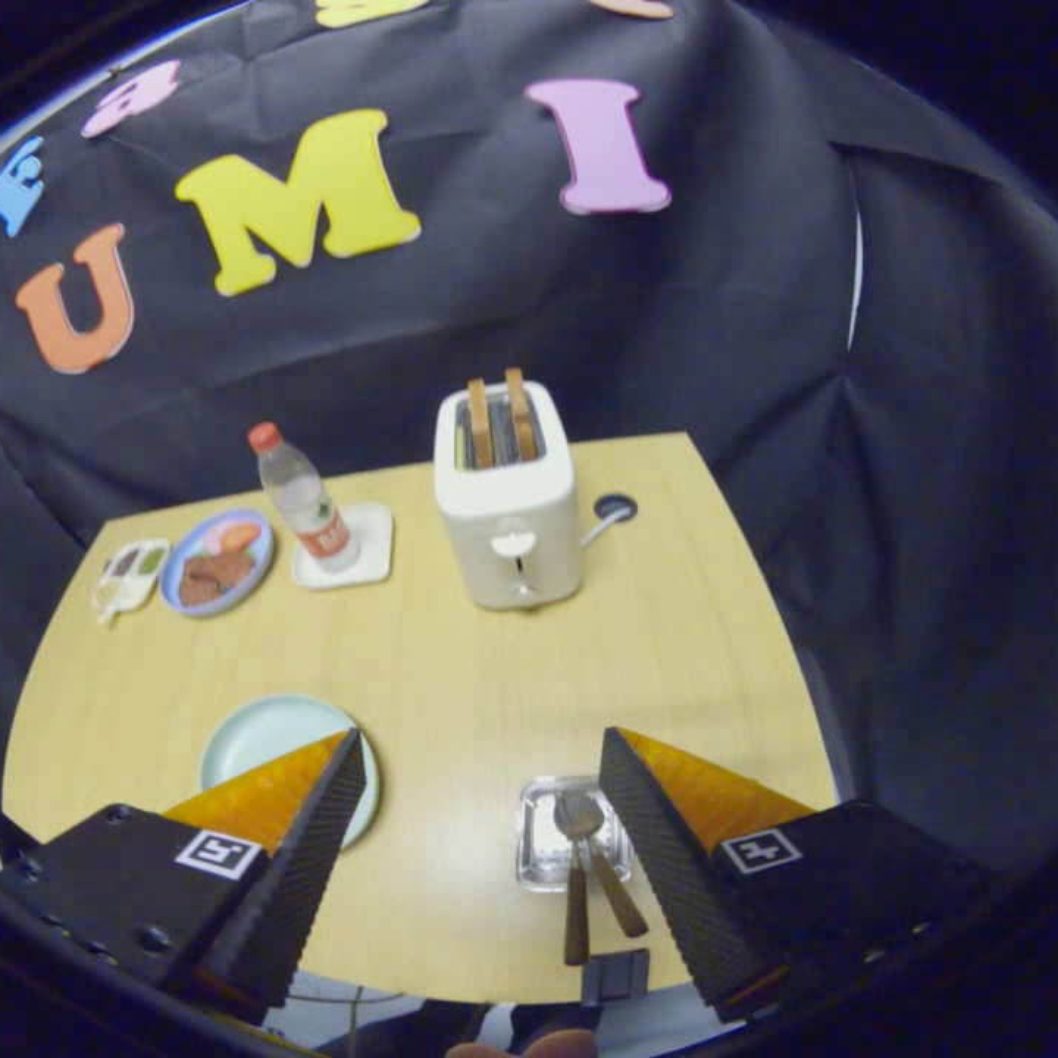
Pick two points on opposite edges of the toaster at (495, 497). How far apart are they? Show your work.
True size ≈ 11.7 cm
Opposite edges: (441, 514), (575, 473)
Apparent size = √((575 − 441)² + (514 − 473)²) = 140 px
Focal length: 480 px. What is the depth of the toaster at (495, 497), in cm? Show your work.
Depth = focal length × true size ÷ apparent size = 480 × 11.7 ÷ 140 = 40.1 cm
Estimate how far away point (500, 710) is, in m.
0.414
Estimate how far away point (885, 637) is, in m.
0.569
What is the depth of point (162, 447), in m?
0.757
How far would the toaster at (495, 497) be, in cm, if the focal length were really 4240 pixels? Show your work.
Depth = focal length × true size ÷ apparent size = 4240 × 11.7 ÷ 140 = 354.3 cm
